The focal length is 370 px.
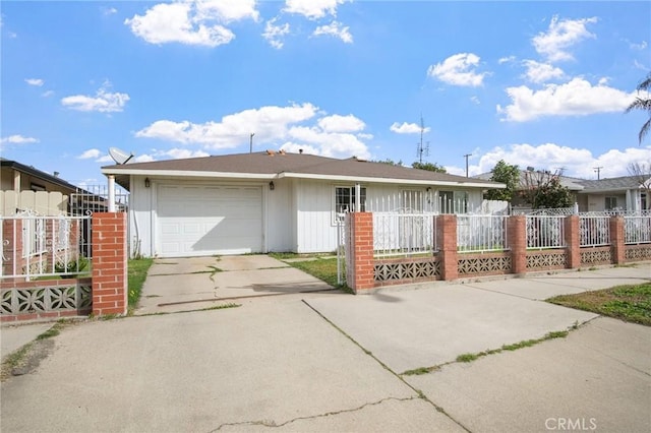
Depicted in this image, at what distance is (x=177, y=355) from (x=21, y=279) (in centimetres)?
389

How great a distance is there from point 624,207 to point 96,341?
29626 mm

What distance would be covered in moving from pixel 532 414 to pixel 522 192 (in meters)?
23.1

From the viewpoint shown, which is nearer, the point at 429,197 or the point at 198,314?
the point at 198,314

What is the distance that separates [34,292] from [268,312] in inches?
125

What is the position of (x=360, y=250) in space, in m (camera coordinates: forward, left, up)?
(6.64, -0.63, -0.61)

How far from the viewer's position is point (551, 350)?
410 cm

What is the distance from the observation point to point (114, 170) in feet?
35.6

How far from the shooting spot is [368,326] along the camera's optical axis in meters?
4.86

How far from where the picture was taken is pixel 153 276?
27.6ft

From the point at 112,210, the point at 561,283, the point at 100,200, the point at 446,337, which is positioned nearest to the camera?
the point at 446,337

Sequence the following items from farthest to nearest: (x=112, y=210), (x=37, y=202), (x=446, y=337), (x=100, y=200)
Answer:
(x=100, y=200)
(x=37, y=202)
(x=112, y=210)
(x=446, y=337)

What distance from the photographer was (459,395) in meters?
3.07

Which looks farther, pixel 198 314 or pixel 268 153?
pixel 268 153

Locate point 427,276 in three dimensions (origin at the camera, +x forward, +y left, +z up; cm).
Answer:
(741, -206, -122)

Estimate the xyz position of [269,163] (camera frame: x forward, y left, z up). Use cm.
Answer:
(1470, 226, 213)

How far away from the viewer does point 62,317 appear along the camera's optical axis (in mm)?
5074

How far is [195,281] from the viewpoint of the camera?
796cm

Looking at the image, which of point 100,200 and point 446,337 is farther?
point 100,200

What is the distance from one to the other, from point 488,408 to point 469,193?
46.4 ft

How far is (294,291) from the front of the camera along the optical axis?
6973 millimetres

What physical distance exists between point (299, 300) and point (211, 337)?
2.06 m

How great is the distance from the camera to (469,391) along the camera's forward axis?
10.3ft
